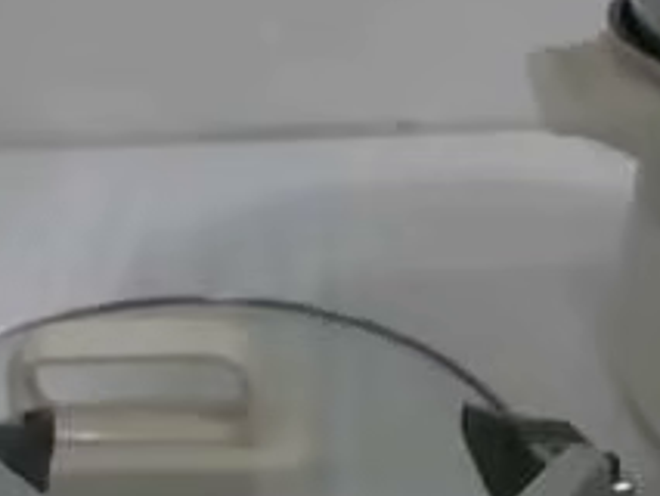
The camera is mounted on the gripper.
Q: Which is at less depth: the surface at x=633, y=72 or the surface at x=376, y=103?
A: the surface at x=633, y=72
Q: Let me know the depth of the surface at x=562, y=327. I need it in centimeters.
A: 47.4 cm
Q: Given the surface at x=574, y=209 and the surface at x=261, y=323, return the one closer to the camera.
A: the surface at x=261, y=323
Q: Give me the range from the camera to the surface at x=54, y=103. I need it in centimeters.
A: 70.8 cm
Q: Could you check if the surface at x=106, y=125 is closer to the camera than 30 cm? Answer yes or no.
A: no
